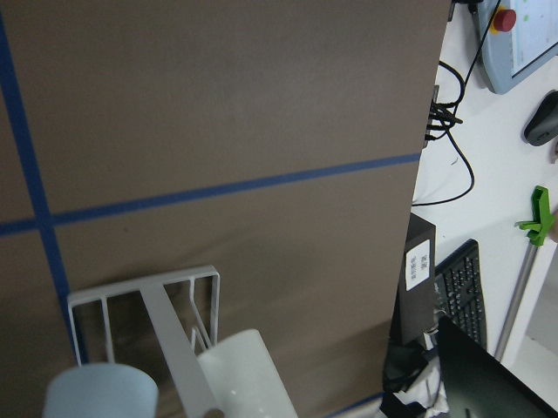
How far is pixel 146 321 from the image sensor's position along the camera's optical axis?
0.385 meters

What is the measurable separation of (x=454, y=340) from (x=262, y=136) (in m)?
0.438

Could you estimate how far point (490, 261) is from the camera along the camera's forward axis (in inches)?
35.12

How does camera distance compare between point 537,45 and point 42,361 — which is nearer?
point 42,361

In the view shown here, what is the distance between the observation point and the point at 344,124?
1.338 ft

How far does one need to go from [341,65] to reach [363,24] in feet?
0.134

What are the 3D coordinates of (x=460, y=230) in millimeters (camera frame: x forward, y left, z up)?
(779, -349, -44)

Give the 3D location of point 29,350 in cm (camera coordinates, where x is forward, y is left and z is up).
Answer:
(33.8, 21.1, -12.0)

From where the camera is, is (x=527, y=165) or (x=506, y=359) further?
(x=506, y=359)

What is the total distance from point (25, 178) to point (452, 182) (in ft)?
2.095

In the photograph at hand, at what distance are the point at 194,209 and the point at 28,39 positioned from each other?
174mm

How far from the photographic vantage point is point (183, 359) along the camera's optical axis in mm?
285

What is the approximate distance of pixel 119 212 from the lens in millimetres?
330

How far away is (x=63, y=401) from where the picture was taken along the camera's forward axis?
257mm

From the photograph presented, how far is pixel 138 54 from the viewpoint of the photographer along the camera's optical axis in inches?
11.41

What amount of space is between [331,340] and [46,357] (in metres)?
0.339

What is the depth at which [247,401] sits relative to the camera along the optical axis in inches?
11.21

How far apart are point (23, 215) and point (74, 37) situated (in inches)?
5.22

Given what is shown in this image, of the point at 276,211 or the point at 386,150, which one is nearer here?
the point at 276,211

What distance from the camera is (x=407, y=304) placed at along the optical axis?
670 mm

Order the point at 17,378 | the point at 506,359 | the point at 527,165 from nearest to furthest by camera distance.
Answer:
the point at 17,378 → the point at 527,165 → the point at 506,359

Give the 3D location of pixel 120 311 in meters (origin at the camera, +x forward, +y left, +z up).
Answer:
(0.366, 0.145, -0.094)

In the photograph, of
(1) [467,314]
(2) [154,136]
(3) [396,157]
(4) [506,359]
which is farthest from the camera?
(4) [506,359]
